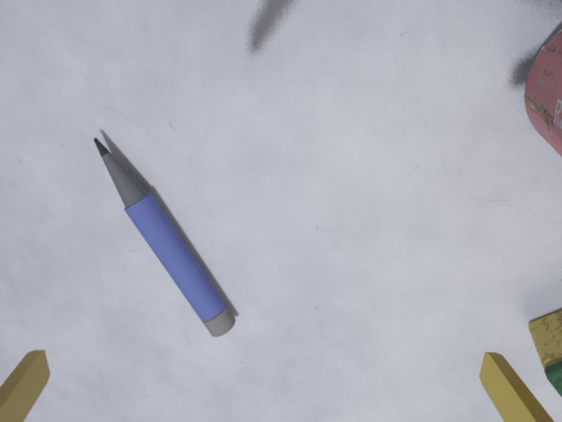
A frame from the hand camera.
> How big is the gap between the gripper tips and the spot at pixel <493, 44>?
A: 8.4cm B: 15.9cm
B
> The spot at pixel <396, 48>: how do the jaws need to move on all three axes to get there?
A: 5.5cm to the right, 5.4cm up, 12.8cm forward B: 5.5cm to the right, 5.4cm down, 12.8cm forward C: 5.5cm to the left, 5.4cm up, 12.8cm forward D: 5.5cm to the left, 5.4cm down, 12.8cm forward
A
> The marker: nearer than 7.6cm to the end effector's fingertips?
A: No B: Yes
A
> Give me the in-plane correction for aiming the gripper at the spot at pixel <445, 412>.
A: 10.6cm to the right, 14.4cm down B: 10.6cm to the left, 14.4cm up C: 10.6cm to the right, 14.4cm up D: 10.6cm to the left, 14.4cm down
A
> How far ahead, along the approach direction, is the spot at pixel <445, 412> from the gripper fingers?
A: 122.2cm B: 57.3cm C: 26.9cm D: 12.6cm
D
